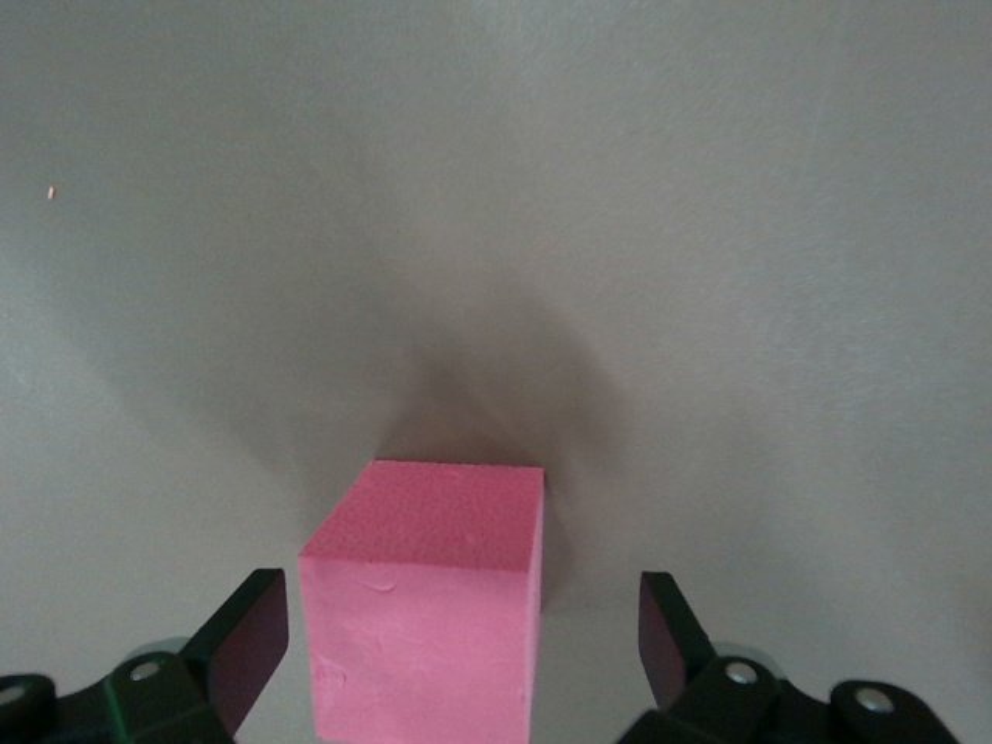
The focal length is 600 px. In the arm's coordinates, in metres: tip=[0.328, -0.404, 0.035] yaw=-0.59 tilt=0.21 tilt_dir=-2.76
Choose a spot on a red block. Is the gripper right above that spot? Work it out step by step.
Red block: pixel (428, 597)
Where the gripper would land: (463, 605)
Error right in the picture ≈ -0.005 m
Error up in the picture ≈ 0.015 m
Picture right, in the arm's axes = (cos(yaw), sin(yaw)) = (cos(-0.59), sin(-0.59)) = (0.831, -0.556)
Picture up, in the arm's axes = (-sin(yaw), cos(yaw)) = (0.556, 0.831)
Move = error right * picture right + error up * picture up = -0.005 * (0.831, -0.556) + 0.015 * (0.556, 0.831) = (0.004, 0.015) m
New position = tip + move = (0.328, -0.404) + (0.004, 0.015) = (0.332, -0.389) m
Distance to move = sqrt(0.004^2 + 0.015^2) = 0.016 m
Lined up (within 0.02 m)? 0.016 < 0.02, so yes
